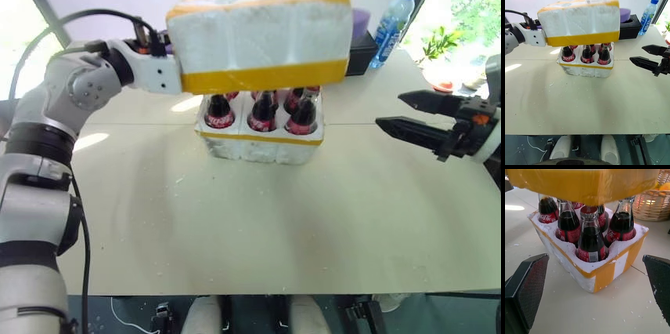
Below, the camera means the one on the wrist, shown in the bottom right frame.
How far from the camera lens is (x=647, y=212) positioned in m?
0.46

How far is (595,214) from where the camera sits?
0.20 metres

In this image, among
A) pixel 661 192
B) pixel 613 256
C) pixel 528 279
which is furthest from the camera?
pixel 661 192

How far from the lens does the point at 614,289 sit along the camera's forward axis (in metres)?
0.31

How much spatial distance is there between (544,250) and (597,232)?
0.24 m

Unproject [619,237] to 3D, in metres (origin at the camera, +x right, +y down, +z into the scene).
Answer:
(0.064, -0.027, 0.273)

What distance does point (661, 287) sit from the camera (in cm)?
8.4

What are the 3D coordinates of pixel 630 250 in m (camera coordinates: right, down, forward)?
(0.085, -0.003, 0.275)

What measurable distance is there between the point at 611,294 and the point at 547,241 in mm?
200

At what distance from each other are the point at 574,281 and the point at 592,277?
0.10 m

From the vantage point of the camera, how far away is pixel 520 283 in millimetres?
59

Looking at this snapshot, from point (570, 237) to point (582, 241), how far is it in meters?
0.07

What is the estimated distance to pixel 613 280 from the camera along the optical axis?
12.72 inches

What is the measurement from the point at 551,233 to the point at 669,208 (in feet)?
1.28

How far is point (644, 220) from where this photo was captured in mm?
486

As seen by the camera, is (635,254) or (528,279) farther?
(635,254)

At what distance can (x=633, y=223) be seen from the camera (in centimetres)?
27.2

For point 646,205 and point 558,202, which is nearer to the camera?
point 558,202

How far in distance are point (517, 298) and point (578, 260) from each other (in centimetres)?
19.2

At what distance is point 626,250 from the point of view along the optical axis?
0.27m

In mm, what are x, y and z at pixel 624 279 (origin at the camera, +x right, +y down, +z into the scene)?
(85, 66, 325)

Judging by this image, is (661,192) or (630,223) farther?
(661,192)

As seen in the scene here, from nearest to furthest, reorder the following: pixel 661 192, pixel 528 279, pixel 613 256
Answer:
pixel 528 279, pixel 613 256, pixel 661 192
